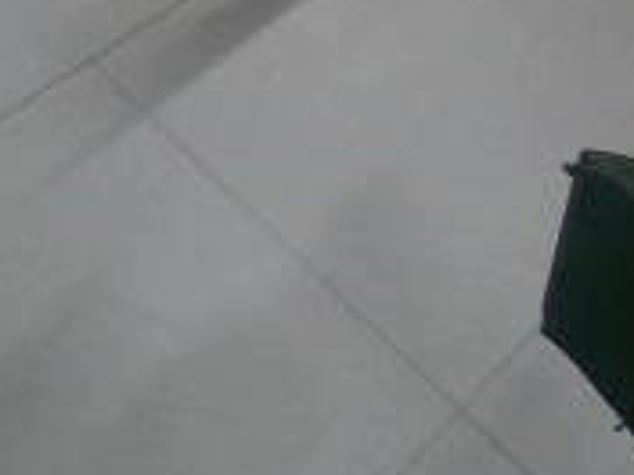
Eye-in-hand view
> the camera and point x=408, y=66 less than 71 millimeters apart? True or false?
false
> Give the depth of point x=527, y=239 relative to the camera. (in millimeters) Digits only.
146
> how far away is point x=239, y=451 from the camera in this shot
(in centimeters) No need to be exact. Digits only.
12
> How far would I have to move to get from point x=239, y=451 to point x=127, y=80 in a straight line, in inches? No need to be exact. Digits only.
3
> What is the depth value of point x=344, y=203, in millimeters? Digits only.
142
